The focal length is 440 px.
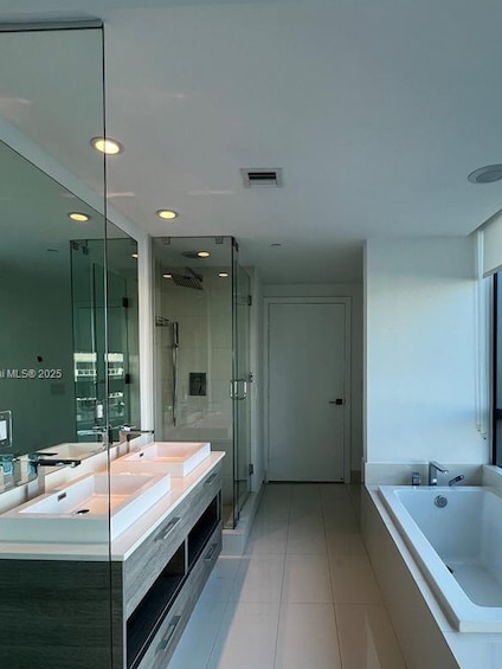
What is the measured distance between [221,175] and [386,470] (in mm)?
2334

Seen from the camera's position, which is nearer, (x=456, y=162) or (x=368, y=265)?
(x=456, y=162)

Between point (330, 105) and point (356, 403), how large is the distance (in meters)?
3.84

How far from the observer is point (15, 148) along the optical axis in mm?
1932

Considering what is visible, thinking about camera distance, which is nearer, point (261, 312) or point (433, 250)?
point (433, 250)

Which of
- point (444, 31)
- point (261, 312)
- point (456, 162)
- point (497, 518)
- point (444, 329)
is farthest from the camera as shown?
point (261, 312)

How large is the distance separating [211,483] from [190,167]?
189 centimetres

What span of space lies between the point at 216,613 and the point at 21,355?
1733 millimetres

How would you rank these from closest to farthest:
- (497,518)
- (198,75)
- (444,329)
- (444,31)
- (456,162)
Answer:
(444,31), (198,75), (456,162), (497,518), (444,329)

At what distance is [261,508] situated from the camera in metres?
4.18

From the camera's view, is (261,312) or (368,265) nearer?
(368,265)

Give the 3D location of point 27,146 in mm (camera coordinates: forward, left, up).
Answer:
(1981, 906, 760)

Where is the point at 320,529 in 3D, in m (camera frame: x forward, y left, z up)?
(3.59, -0.60, -1.68)

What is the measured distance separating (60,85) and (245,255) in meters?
2.33

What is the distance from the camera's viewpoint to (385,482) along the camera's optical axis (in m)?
3.18

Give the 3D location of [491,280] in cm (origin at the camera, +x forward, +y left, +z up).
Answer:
(320, -181, 40)

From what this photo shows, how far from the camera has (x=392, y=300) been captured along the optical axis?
130 inches

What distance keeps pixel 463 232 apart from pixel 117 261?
2.41 m

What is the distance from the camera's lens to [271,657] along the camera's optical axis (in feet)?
6.47

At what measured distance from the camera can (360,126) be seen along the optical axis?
183 cm

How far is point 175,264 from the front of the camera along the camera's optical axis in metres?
3.58

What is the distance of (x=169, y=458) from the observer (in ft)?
9.27

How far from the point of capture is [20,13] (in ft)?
4.77
